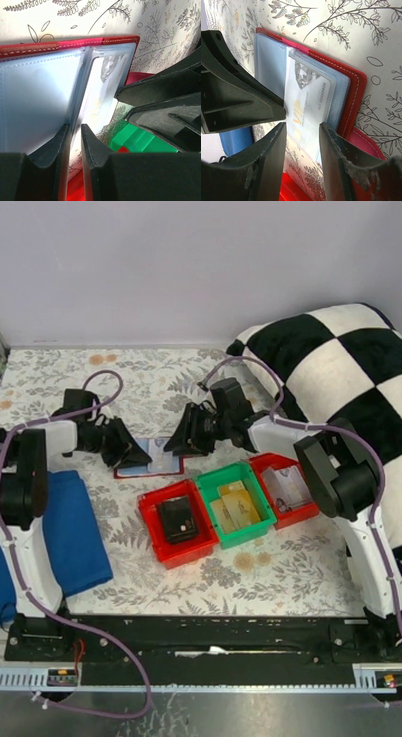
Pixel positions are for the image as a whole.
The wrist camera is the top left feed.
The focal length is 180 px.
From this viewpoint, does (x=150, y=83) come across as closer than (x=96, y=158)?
No

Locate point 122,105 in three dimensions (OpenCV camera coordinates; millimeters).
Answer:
(27, 6, 236)

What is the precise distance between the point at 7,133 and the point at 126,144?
0.573 ft

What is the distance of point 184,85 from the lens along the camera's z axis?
19.5 centimetres

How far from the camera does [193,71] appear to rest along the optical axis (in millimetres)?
187

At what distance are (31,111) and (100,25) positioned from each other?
7.5 centimetres

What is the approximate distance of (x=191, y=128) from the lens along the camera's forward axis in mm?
167

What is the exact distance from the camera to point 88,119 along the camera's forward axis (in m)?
0.161

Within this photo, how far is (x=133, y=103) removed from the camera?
0.192 meters

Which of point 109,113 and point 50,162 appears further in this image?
point 109,113

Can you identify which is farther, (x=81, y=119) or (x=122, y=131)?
(x=122, y=131)

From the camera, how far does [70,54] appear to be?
0.347 feet

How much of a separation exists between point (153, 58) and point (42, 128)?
0.599 feet

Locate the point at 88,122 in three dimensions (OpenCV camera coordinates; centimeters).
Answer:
(-1.1, 2.0, 16.5)

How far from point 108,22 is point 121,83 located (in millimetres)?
67

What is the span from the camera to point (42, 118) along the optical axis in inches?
4.37

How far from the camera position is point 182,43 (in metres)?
0.321
